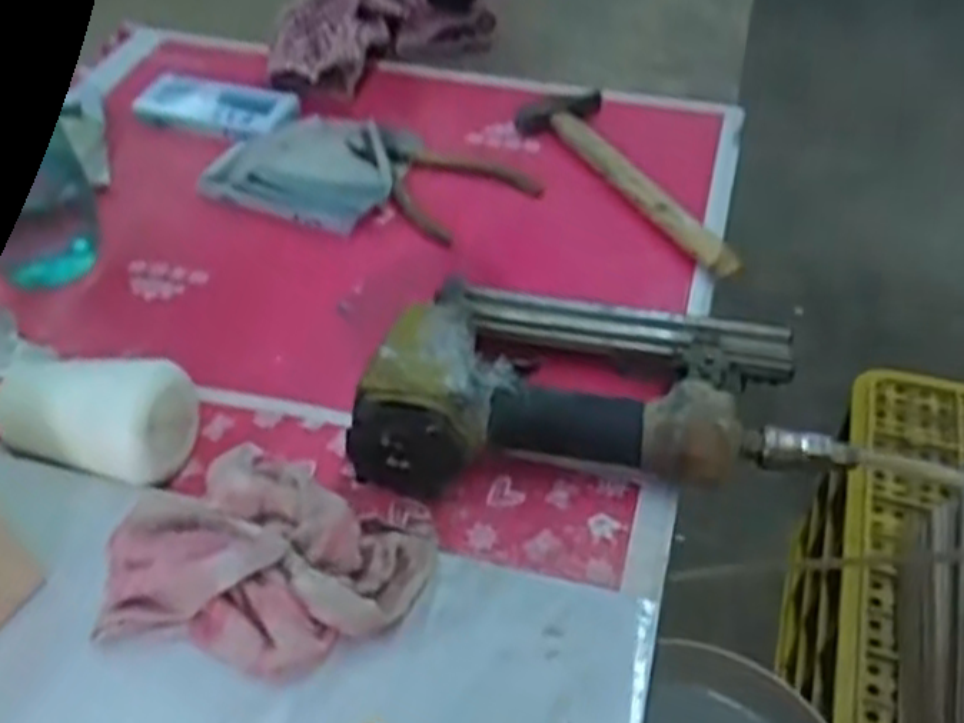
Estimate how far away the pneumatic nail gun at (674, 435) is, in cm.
56.4
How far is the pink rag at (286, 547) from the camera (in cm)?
47.1
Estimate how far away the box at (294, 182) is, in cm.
75.2
